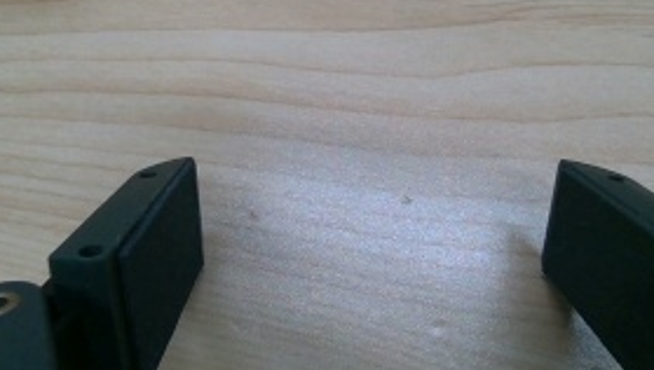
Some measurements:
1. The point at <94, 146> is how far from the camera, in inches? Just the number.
4.6
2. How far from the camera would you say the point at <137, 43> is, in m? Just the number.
0.132
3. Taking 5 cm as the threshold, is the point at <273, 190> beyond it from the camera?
Yes.
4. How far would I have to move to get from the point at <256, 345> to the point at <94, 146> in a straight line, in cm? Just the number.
6.0
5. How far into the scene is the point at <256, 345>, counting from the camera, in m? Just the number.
0.098
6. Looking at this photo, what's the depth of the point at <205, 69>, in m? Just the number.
0.128
